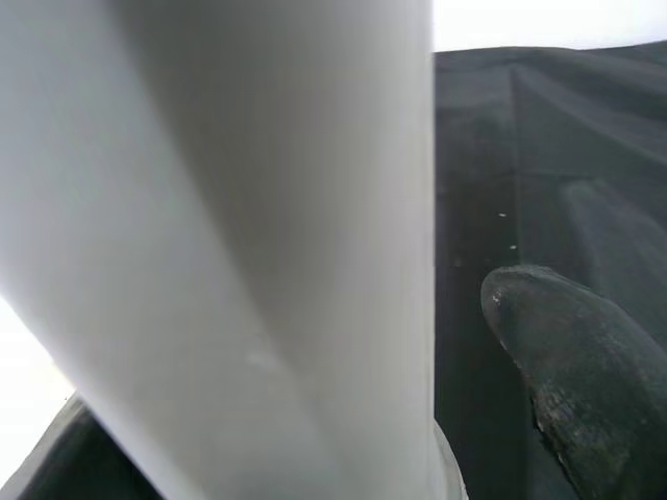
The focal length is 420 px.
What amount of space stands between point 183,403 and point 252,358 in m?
0.011

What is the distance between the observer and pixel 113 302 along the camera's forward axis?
59 mm

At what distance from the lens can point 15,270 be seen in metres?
0.066

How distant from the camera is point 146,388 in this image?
0.060 meters

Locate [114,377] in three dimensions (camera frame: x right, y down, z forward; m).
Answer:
(-0.032, 0.019, 0.060)

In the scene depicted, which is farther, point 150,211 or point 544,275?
point 544,275

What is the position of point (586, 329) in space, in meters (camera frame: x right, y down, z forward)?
(0.038, 0.013, 0.063)

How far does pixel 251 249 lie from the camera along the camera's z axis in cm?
6.5

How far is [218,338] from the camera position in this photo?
6.1 cm

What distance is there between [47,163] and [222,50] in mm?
30

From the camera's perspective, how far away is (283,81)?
7.4 cm

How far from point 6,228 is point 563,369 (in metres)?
0.084

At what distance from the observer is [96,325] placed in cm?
6.1

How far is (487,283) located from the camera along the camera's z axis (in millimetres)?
82

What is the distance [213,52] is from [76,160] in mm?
25

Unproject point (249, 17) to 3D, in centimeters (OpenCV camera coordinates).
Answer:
(-1.4, -3.7, 6.8)

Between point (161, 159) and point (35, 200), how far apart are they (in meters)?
0.019

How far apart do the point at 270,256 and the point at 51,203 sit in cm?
3.2

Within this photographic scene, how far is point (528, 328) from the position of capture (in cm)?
7.0

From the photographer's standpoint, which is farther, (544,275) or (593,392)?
(544,275)
